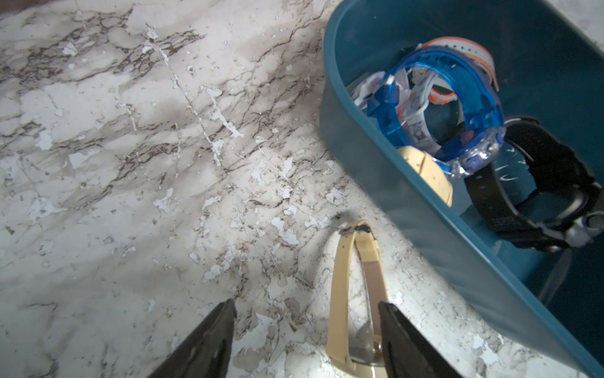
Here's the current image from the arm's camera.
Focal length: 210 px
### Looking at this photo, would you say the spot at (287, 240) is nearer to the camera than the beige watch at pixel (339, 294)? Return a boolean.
false

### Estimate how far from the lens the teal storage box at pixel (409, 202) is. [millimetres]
Looking through the camera, the teal storage box at pixel (409, 202) is about 111 mm away.

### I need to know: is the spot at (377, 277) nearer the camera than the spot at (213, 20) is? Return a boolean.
true

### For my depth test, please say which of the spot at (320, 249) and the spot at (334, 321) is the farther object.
Looking at the spot at (320, 249) and the spot at (334, 321), the one further back is the spot at (320, 249).

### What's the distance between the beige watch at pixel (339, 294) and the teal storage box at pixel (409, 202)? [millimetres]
The actual distance between the beige watch at pixel (339, 294) and the teal storage box at pixel (409, 202) is close to 61 mm.

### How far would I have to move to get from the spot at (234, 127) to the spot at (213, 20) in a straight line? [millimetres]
distance from the spot at (234, 127) to the spot at (213, 20) is roughly 93 mm

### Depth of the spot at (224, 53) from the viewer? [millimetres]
The picture puts the spot at (224, 53) at a depth of 170 mm.

